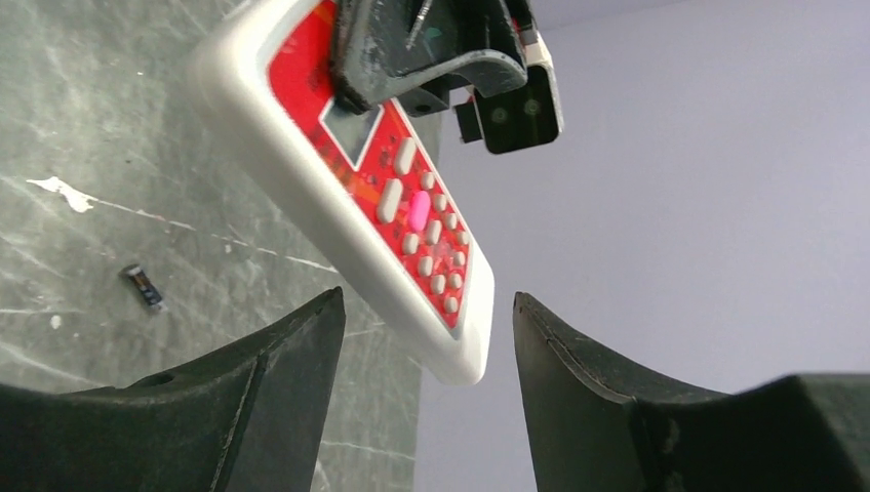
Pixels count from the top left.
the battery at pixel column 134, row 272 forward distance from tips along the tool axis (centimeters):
10.9
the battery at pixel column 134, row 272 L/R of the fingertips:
left
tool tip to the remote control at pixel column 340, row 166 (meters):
0.063
